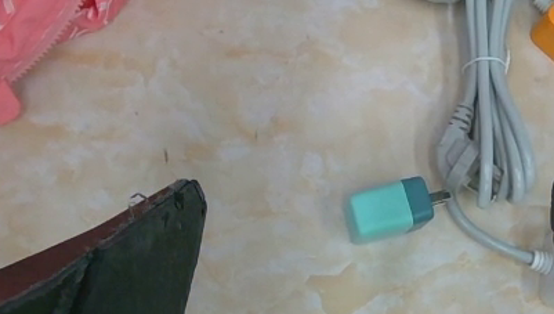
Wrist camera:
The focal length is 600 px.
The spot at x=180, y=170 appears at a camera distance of 0.379 m.
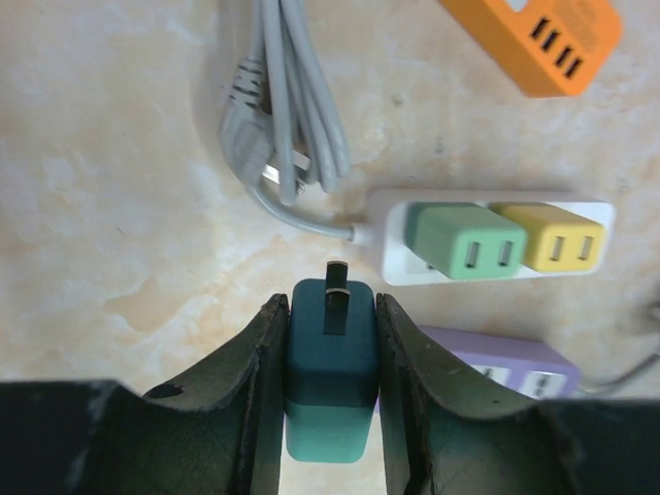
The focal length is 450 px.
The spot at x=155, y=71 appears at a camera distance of 0.206 m.
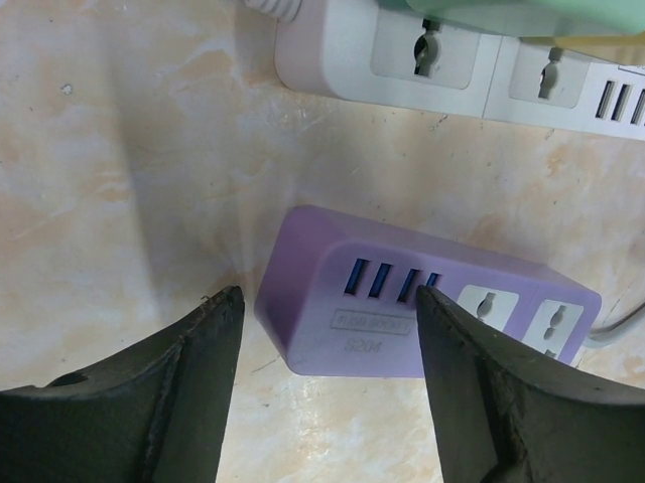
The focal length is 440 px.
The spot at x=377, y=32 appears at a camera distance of 0.106 m.
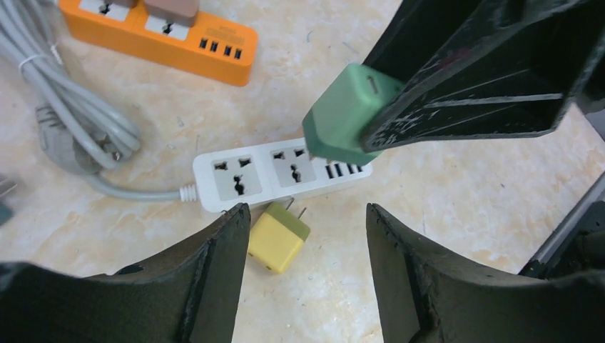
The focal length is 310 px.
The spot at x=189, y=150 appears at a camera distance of 0.269 m.
